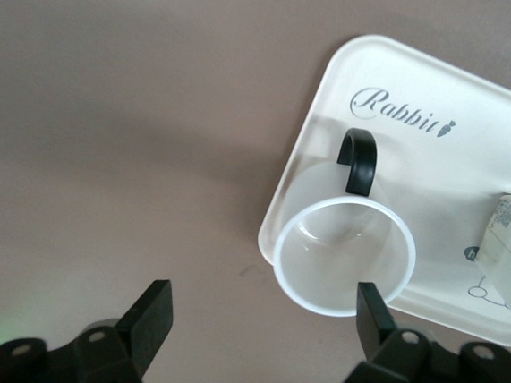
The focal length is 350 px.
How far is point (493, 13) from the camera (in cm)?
25.5
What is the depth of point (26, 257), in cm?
34.9
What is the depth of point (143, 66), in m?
0.278
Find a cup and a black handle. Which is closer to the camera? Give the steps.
Cup: pixel (341, 239), depth ≈ 32.0 cm
Black handle: pixel (357, 154), depth ≈ 22.3 cm
Comparison: 22.3 < 32.0
Closer: black handle
